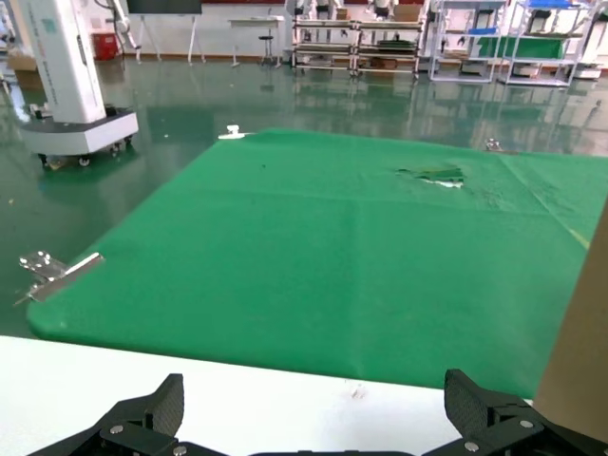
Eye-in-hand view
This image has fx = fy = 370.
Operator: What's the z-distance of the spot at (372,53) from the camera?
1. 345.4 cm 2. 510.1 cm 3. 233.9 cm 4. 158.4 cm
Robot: 2
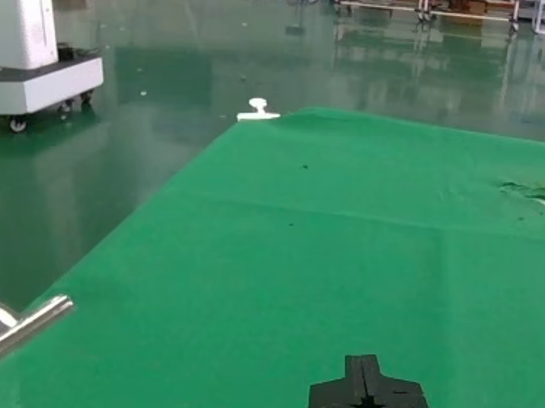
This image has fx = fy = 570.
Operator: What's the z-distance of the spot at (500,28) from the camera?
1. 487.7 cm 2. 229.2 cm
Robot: 1
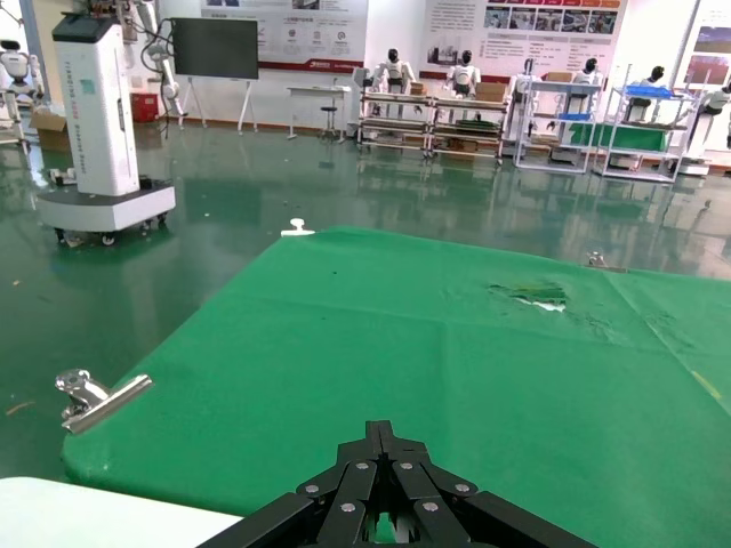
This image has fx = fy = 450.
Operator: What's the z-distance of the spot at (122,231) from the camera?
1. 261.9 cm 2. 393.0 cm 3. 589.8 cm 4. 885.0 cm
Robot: 1
